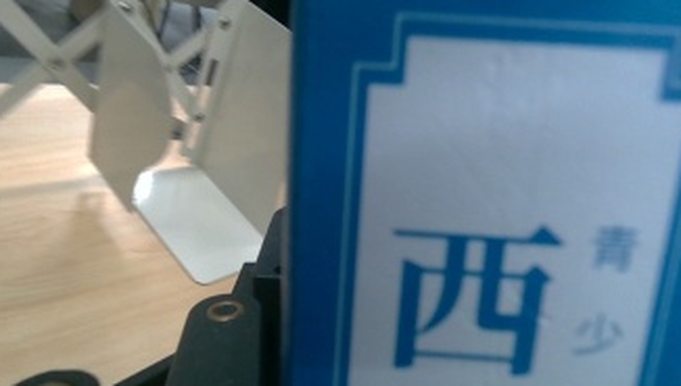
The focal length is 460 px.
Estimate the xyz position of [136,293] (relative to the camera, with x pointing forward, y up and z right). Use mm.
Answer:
(312, -70, -143)

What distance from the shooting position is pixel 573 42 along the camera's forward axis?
0.05 meters

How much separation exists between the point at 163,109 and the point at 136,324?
0.14 meters

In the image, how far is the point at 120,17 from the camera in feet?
0.97

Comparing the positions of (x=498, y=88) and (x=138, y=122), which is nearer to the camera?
(x=498, y=88)

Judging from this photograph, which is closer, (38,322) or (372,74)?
(372,74)

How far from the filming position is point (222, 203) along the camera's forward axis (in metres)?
0.43

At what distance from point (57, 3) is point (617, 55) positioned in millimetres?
2377

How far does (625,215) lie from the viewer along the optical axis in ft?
0.16

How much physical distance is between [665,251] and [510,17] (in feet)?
0.10

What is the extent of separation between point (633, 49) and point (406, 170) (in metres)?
0.03

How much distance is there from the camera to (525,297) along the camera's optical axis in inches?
1.99

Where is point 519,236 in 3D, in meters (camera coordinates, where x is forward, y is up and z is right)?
(0.049, -0.005, 0.019)

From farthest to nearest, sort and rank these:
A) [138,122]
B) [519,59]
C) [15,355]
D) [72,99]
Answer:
[72,99], [138,122], [15,355], [519,59]

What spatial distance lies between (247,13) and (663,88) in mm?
374

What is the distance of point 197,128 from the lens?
0.44m

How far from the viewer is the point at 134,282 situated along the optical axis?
317 mm

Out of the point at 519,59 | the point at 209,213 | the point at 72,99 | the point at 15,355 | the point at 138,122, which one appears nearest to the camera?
the point at 519,59

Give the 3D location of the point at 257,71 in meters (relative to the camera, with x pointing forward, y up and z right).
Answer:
(0.380, 0.100, -0.069)

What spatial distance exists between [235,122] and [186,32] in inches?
72.75

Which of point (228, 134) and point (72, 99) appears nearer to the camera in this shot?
point (228, 134)

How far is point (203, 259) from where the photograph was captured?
1.186ft

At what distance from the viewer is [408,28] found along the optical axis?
4.6cm
